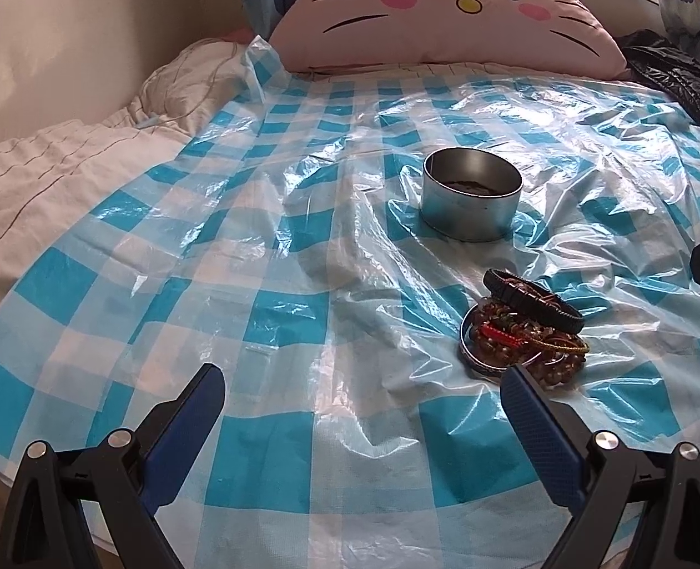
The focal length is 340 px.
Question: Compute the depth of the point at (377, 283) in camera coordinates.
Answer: 9.8 inches.

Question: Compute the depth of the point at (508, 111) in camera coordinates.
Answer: 21.4 inches.

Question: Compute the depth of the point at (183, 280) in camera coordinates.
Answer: 10.1 inches.

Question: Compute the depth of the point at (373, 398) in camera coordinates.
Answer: 7.0 inches.

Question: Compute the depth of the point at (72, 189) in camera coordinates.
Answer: 10.0 inches.

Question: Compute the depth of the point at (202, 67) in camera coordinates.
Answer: 25.5 inches.

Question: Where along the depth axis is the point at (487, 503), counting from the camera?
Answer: 4.9 inches.

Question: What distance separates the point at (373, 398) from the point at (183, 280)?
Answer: 7.1 inches.

